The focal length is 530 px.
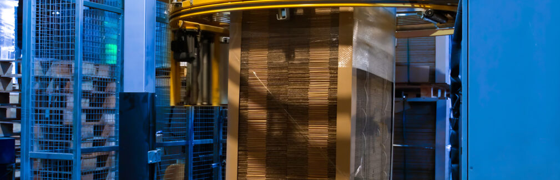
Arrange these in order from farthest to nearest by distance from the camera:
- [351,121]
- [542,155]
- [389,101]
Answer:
[389,101] → [351,121] → [542,155]

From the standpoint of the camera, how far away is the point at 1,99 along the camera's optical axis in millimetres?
10990

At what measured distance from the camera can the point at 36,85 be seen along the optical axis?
833 cm

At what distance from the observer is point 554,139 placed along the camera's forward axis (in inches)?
124

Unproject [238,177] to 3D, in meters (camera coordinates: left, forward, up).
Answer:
(0.58, 7.35, -1.21)

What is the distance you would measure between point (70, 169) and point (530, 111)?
7.11m

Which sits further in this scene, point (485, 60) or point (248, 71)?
point (248, 71)

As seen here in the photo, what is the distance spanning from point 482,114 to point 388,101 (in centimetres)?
478

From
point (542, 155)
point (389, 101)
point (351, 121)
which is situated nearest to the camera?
point (542, 155)

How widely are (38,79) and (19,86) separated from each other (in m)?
3.27

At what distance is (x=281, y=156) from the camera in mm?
7132

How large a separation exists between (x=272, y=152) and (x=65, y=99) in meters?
3.52

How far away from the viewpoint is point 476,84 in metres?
3.26

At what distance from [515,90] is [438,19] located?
13.2 feet

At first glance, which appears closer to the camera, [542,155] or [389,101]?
[542,155]

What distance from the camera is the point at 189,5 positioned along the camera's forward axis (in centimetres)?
743

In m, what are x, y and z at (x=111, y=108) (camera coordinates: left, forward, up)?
(2.72, 8.57, -0.30)

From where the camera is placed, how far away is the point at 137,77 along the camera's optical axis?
27.7 feet

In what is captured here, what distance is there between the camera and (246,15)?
729cm

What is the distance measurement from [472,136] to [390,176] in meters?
5.04

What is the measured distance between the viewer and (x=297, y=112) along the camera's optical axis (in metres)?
7.01

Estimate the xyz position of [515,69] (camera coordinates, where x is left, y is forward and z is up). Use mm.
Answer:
(-1418, 3199, 125)

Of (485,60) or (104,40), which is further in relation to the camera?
(104,40)
